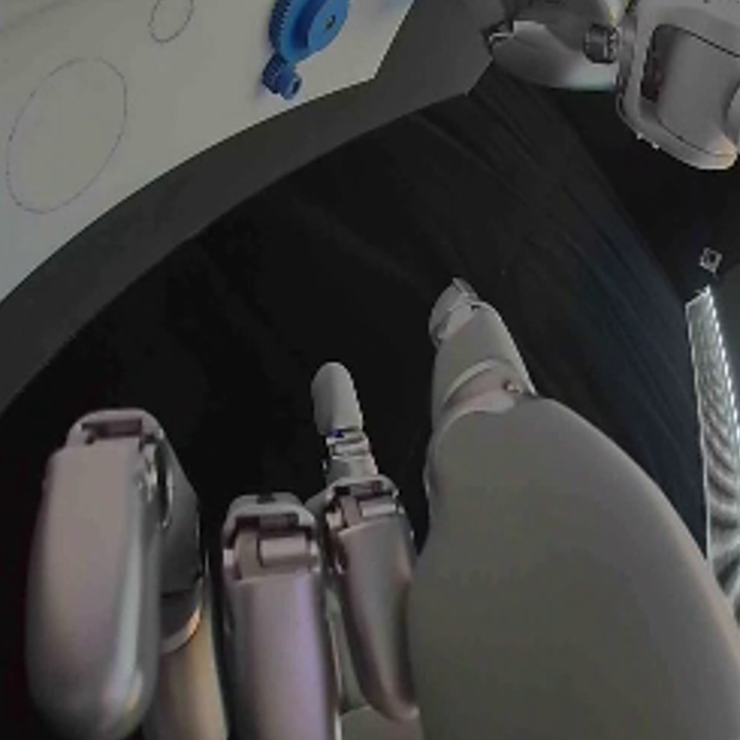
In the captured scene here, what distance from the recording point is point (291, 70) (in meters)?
0.249

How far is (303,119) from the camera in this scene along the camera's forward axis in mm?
346

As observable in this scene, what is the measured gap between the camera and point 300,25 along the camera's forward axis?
0.221 meters

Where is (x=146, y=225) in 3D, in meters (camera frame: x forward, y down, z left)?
(0.259, -0.082, 0.153)

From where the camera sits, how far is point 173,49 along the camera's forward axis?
17.5 centimetres

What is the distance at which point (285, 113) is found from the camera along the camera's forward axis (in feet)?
1.038

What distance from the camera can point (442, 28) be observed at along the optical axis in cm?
41.9

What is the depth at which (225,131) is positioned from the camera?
26.1 cm

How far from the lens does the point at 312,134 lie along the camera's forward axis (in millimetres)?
385

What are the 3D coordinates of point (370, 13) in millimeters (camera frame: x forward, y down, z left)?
(291, -230, 10)

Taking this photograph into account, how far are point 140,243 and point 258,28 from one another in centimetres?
13.6

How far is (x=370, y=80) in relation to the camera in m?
0.391

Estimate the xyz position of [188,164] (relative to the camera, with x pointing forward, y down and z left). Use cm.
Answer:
(25.7, -11.2, 12.4)
